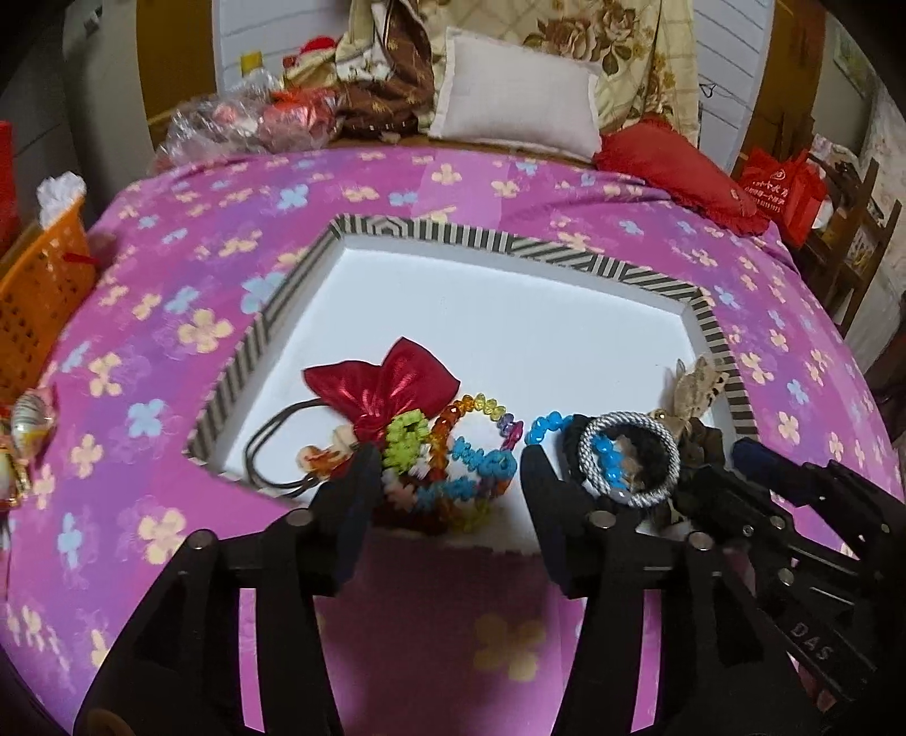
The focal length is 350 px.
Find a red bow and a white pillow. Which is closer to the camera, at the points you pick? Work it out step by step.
Red bow: at (369, 394), depth ≈ 17.7 cm
White pillow: at (501, 93), depth ≈ 60.3 cm
Comparison: 17.7 < 60.3
Closer: red bow
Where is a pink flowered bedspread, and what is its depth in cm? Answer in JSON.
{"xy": [439, 642], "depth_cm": 12.6}
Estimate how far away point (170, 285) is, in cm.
26.3
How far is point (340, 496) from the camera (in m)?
0.088
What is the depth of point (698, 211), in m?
0.483
